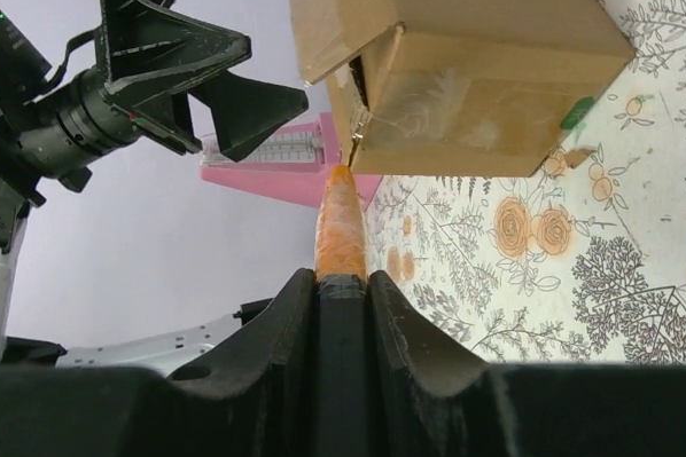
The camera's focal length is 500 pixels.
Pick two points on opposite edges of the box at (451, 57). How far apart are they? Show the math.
Real span: about 15.1 cm
Opposite edges: (298, 57), (631, 57)
Span in pixels = 631 - 298 = 333 px
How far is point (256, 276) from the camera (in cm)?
85.8
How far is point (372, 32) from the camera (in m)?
0.198
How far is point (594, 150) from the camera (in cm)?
25.2
